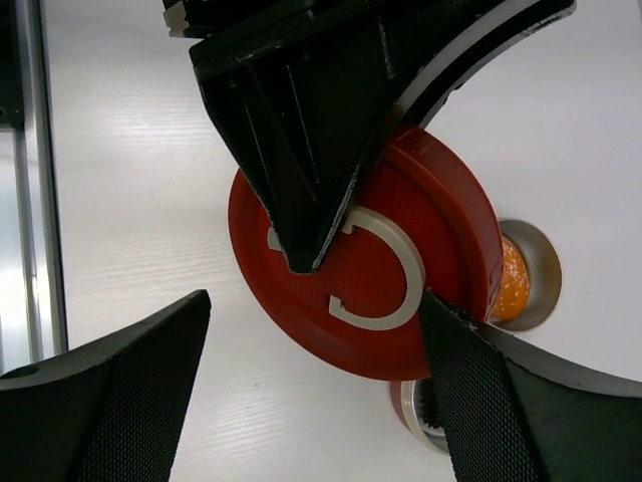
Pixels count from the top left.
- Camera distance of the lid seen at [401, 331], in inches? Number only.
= 6.1
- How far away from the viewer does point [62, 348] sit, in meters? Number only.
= 0.337
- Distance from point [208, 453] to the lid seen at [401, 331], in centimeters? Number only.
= 28.1
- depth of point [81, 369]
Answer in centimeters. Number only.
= 7.7
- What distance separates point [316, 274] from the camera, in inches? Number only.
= 6.4
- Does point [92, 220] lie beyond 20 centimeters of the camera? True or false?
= true
